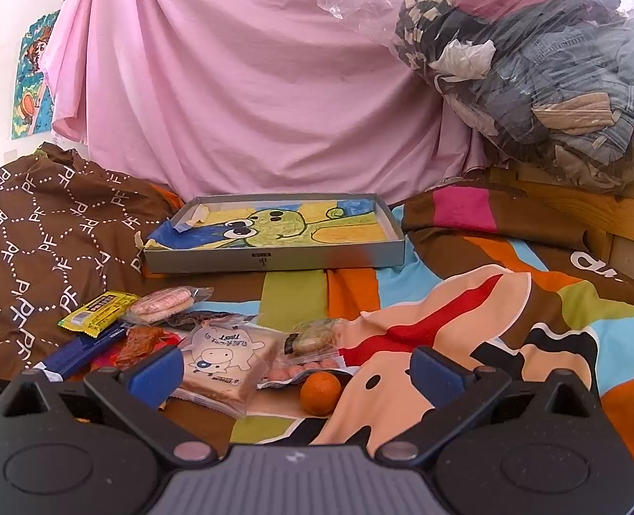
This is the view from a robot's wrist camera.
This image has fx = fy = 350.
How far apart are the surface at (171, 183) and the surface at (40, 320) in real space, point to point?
40.2 cm
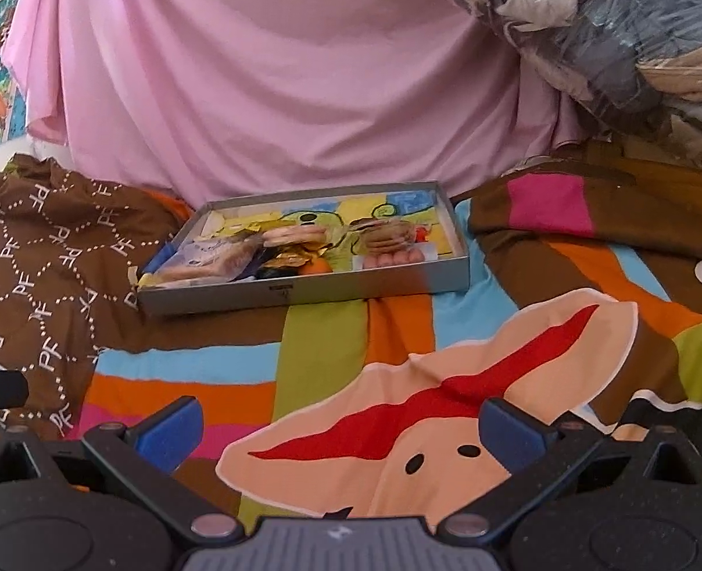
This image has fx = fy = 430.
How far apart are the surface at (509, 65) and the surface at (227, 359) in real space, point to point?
60.6 cm
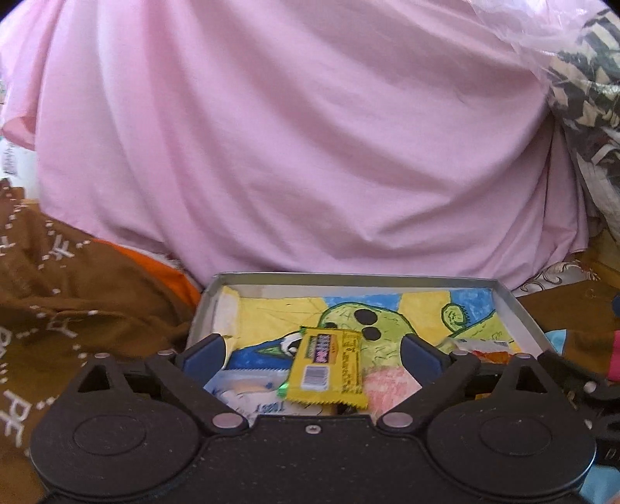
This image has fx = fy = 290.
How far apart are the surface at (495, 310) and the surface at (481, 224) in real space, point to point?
11.4 cm
